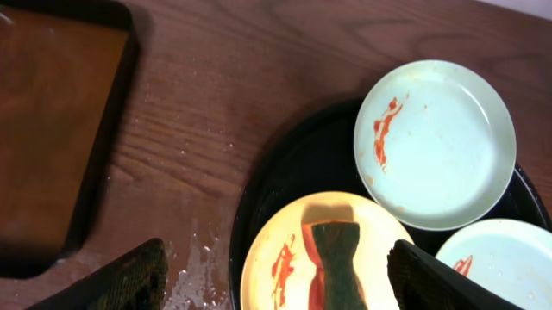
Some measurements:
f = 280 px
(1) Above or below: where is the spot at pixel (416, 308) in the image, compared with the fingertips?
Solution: below
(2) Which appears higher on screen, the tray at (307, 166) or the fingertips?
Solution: the tray at (307, 166)
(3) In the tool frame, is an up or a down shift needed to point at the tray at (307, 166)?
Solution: down
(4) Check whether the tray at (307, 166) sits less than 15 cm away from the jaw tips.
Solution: no
